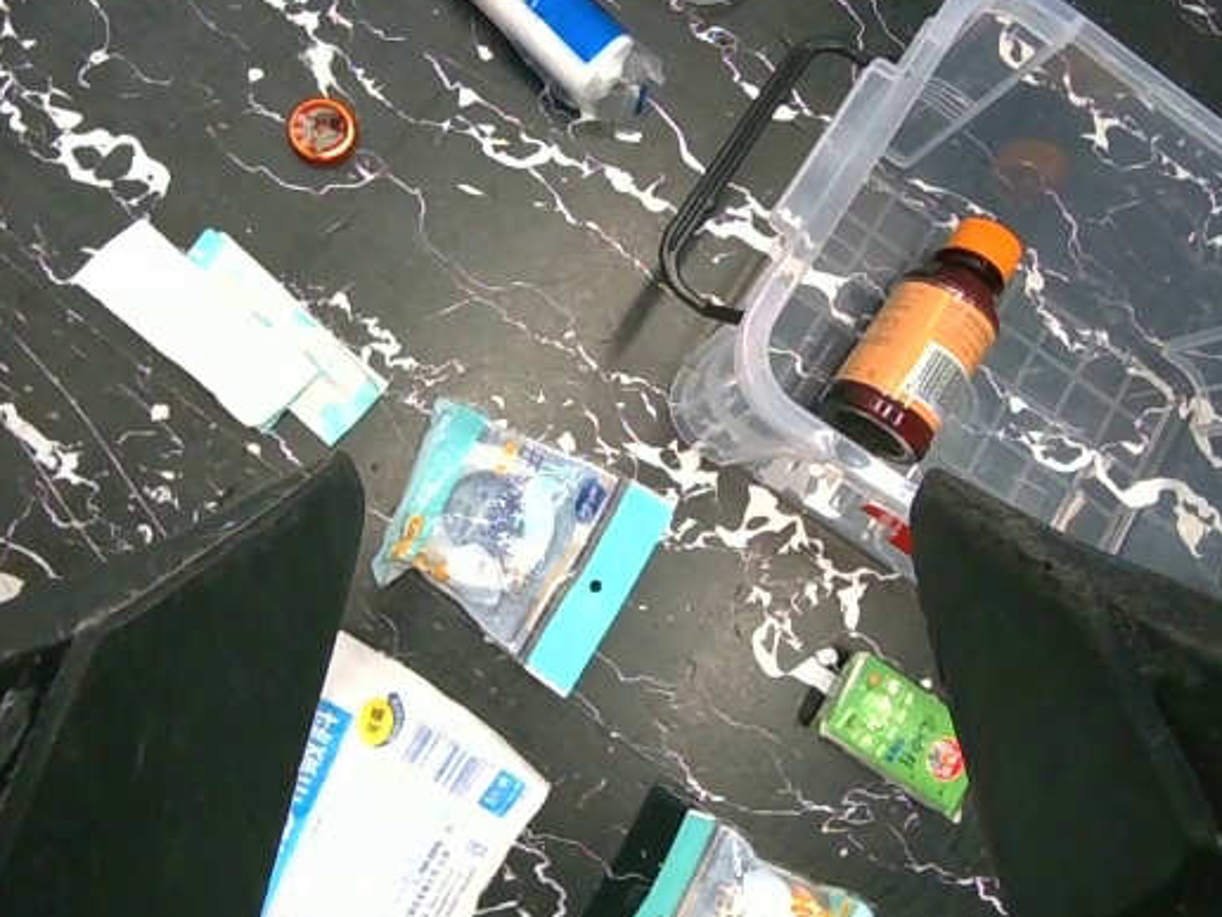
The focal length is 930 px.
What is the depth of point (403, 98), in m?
0.373
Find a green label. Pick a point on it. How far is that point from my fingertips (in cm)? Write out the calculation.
Where the fingertips would meet: at (629, 490), depth: about 14.9 cm
Green label: at (877, 714), depth: about 34.6 cm
Forward = object depth - fingertip depth = 34.6 - 14.9 = 19.7 cm
Right of the fingertips: about 9.0 cm
Down from the fingertips: about 10.9 cm
Straight-line distance = sqrt(forward^2 + right^2 + down^2) = sqrt(19.7^2 + 9.0^2 + 10.9^2) = 24.2 cm
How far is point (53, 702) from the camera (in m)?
0.073
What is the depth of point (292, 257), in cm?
35.6
